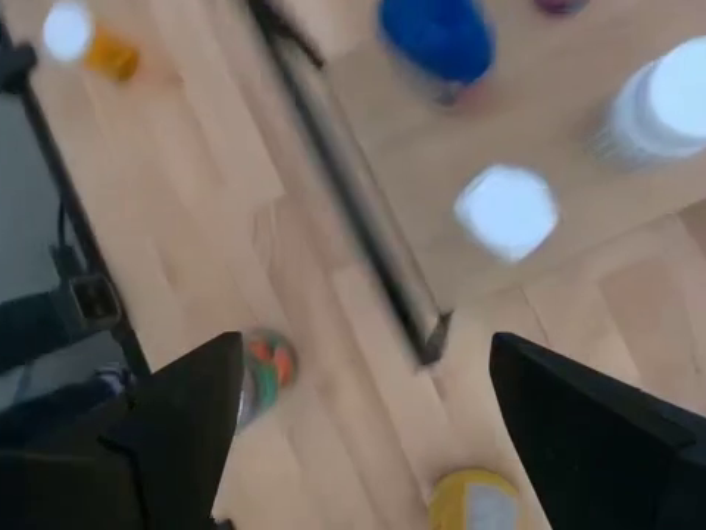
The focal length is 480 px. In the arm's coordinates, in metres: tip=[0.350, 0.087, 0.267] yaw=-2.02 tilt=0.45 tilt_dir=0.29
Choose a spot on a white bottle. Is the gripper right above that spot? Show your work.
White bottle: at (692, 96)
Spot straight below the gripper: (447, 287)
Error right in the image ~ 0.107 m
Error up in the image ~ 0.091 m
Image right, in the arm's axes = (cos(yaw), sin(yaw)) = (cos(-2.02), sin(-2.02)) = (-0.434, -0.901)
Image up, in the arm's axes = (-sin(yaw), cos(yaw)) = (0.901, -0.434)
Move = error right * image right + error up * image up = 0.107 * (-0.434, -0.901) + 0.091 * (0.901, -0.434) = (0.036, -0.136) m
New position = tip + move = (0.350, 0.087) + (0.036, -0.136) = (0.386, -0.049) m
Length of the move = sqrt(0.036**2 + (-0.136)**2) = 0.141 m
Lined up (within 0.02 m)? 0.141 >= 0.02, so no
